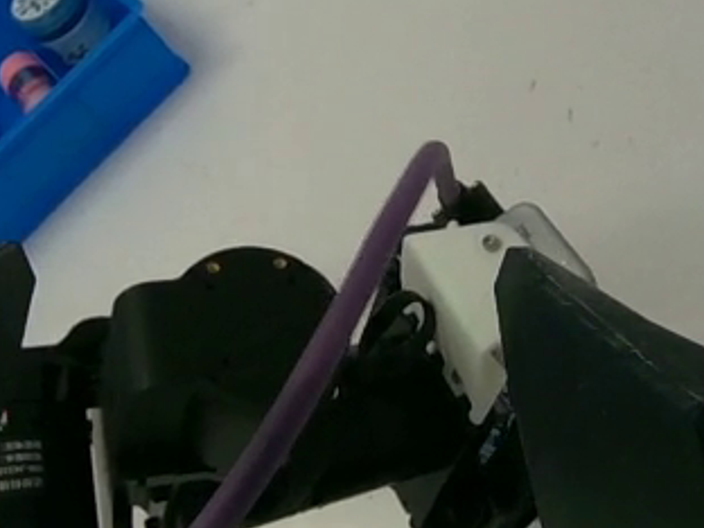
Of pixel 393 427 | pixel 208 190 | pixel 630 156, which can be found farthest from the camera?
pixel 208 190

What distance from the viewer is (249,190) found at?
2.137ft

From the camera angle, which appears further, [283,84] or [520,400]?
[283,84]

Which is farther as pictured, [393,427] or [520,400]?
[393,427]

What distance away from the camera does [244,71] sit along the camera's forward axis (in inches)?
27.83

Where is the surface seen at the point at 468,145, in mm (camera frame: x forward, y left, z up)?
(593, -77, 80)

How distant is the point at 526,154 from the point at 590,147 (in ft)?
0.129

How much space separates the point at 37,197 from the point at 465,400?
0.494 meters

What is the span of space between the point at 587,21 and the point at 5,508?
0.483 metres

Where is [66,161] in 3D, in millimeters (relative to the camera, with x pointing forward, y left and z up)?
(703, 232, 83)

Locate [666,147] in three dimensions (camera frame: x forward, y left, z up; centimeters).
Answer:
(53.7, -18.8, 7.0)

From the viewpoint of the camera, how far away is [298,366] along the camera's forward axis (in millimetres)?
251

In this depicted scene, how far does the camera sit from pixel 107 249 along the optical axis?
2.237 feet

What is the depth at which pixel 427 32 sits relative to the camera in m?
0.649

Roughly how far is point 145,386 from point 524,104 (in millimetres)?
410

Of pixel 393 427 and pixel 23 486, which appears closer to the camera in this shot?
pixel 23 486

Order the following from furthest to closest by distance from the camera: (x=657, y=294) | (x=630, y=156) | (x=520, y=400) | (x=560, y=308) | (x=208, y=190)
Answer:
(x=208, y=190), (x=630, y=156), (x=657, y=294), (x=520, y=400), (x=560, y=308)

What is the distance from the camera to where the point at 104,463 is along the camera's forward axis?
292mm

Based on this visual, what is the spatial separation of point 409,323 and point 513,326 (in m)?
0.177

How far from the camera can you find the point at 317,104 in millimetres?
662

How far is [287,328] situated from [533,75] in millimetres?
390

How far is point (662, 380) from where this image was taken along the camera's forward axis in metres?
0.092

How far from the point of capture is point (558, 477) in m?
0.120
